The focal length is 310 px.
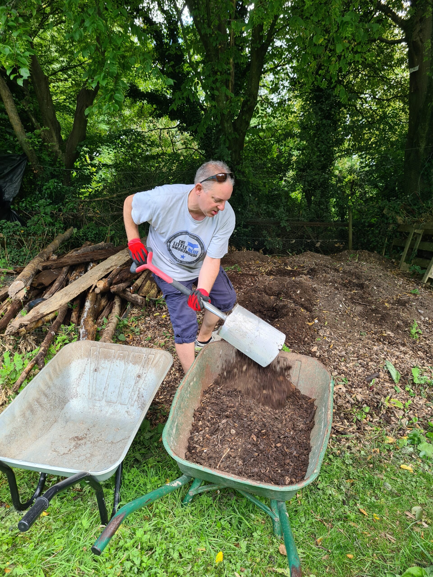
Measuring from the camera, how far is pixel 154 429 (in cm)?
264

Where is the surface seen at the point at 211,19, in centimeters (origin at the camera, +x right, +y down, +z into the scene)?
(-7, -432, 504)

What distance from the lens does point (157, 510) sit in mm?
2064

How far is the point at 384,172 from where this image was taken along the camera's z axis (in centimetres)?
634

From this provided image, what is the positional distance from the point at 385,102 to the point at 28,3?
298 inches

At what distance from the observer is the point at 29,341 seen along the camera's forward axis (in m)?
3.50

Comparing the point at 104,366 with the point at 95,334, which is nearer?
the point at 104,366

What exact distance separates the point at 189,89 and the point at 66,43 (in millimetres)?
3843

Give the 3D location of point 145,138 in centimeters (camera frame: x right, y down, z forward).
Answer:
(-165, -345, 723)

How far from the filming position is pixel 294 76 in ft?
25.1

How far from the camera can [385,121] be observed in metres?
6.93

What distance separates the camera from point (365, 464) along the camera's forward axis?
2.40 metres

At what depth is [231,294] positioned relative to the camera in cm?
305

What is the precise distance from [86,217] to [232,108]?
3.53 metres

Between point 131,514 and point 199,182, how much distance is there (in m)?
2.28

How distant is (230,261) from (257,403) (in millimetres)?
3743

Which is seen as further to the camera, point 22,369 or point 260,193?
point 260,193

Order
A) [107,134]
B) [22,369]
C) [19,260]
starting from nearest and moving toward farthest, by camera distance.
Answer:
[22,369]
[19,260]
[107,134]

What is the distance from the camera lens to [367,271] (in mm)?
5164

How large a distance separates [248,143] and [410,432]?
7.33 metres

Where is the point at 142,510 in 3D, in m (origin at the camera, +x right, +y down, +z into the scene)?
(-0.49, 1.47, 2.08)

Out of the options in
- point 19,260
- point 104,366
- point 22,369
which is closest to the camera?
point 104,366

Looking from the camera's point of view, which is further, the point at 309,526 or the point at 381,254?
the point at 381,254
